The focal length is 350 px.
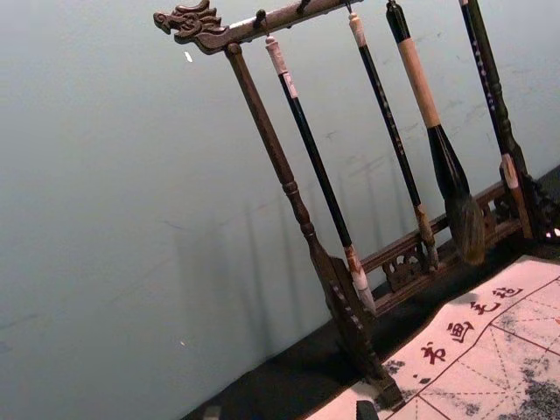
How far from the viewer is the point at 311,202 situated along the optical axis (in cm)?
41.8

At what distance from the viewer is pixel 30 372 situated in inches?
13.19

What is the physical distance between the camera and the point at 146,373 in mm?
365

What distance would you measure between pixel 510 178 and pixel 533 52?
0.33 metres

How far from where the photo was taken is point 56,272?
0.34 metres

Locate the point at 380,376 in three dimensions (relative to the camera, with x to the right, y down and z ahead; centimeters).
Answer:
(7.2, 12.5, 24.9)

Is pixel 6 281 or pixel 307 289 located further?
pixel 307 289

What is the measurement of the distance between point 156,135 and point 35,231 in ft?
0.48

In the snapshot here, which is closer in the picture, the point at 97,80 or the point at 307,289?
the point at 97,80

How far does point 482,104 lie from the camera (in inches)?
18.95

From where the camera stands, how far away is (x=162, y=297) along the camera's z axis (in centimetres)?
36.9

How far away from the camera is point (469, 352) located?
0.848 feet

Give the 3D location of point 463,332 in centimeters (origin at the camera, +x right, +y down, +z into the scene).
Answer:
(14.7, 10.3, 27.5)

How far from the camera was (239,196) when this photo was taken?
38.9 cm

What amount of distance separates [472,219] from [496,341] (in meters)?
0.10

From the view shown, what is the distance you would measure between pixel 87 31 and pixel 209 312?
0.31 meters

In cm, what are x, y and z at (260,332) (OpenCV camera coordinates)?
(-2.4, 14.7, 39.6)

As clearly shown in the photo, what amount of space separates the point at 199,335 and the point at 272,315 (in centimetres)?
8.4

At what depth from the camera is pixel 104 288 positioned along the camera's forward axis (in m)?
0.35

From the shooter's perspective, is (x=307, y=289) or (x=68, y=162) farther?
(x=307, y=289)

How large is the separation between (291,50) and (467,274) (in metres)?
0.30
